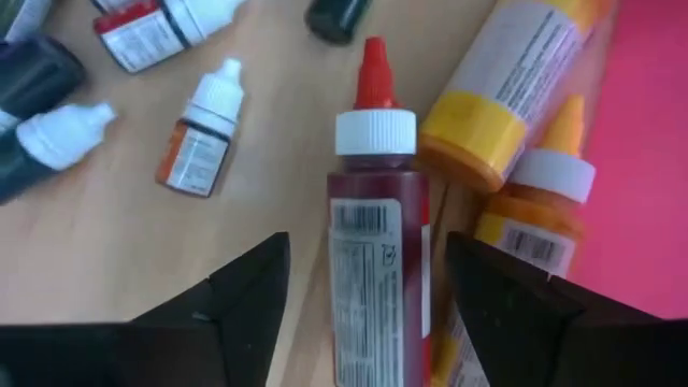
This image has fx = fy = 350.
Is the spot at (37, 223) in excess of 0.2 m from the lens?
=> no
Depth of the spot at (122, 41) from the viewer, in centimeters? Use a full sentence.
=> From where the picture was taken, the spot at (122, 41) is about 10.9 cm away.
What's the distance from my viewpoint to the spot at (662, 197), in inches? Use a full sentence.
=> The spot at (662, 197) sits 6.2 in from the camera.
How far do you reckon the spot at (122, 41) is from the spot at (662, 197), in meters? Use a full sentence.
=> The distance of the spot at (122, 41) from the spot at (662, 197) is about 0.225 m.
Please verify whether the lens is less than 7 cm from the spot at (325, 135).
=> no
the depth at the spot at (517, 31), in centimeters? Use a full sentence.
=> Seen from the camera, the spot at (517, 31) lies at a depth of 11.1 cm.
